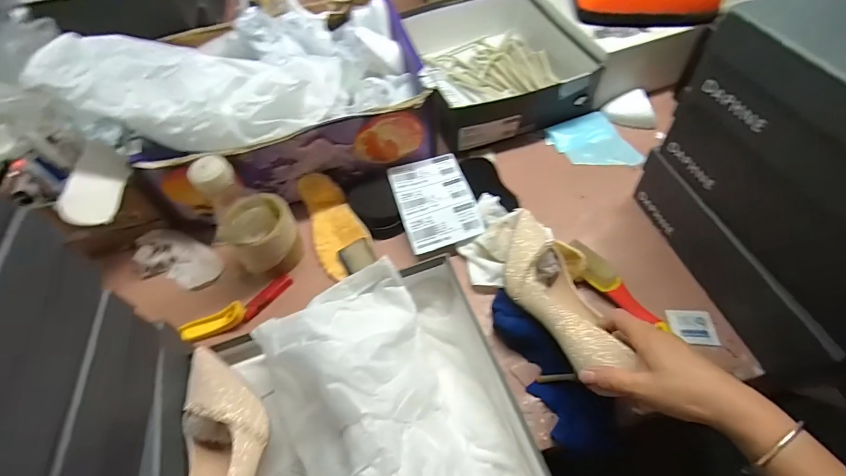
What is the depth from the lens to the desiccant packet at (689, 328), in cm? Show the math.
Opposite edges: (665, 310), (721, 345)
Physical size parallel to the image plane ≈ 7.9 cm
Size in pixels = √((721 - 665)² + (345 - 310)²) = 66 px
Focal length ≈ 420 px
Distance = focal length × physical size / size in pixels = 420 × 7.9 / 66 = 50.3 cm
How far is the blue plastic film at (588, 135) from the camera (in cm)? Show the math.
Opposite edges: (545, 130), (644, 160)
Physical size parallel to the image plane ≈ 16.5 cm
Size in pixels = √((644 - 545)² + (160 - 130)²) = 103 px
Distance = focal length × physical size / size in pixels = 420 × 16.5 / 103 = 67.3 cm
